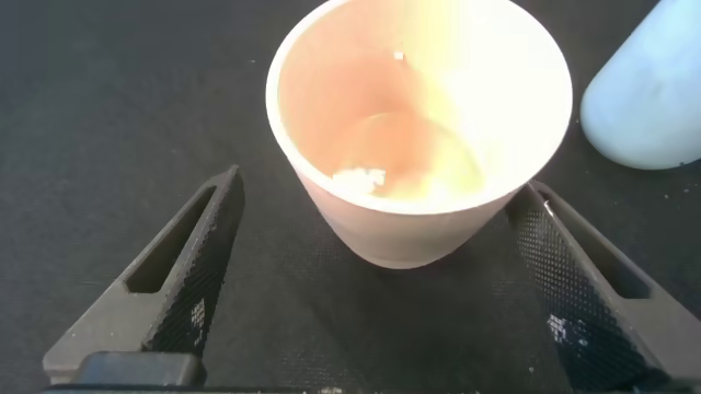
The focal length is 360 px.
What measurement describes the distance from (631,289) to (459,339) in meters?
0.087

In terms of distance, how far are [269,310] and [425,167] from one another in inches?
3.70

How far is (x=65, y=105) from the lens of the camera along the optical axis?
0.705 ft

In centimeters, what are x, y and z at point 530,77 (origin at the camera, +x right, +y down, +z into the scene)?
(5.2, -3.5, 10.0)

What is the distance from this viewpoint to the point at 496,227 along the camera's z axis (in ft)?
0.576

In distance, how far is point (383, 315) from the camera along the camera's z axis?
16.0 centimetres

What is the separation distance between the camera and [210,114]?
0.207 m

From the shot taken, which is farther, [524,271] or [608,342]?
[524,271]

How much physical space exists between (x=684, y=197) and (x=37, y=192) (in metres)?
0.338

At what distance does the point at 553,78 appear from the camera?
92 millimetres

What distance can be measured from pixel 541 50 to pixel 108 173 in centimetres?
21.1

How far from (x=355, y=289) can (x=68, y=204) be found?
0.159 m

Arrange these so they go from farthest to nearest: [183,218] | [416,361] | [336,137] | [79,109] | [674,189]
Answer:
[79,109] > [674,189] > [416,361] > [336,137] > [183,218]

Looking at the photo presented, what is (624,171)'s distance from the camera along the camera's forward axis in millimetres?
186

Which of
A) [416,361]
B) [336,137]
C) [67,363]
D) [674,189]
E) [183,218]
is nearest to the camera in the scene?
[67,363]

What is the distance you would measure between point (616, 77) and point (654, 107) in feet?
0.078

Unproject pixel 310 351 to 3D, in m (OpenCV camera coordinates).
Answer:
(-0.016, 0.066, 0.155)

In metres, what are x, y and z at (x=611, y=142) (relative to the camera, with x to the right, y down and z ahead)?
(0.136, -0.030, 0.182)

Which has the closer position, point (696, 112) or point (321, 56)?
point (321, 56)

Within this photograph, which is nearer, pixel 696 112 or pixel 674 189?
pixel 696 112

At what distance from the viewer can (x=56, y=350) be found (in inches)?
2.63

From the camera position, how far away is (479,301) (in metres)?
0.162

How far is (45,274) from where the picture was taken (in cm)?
17.3
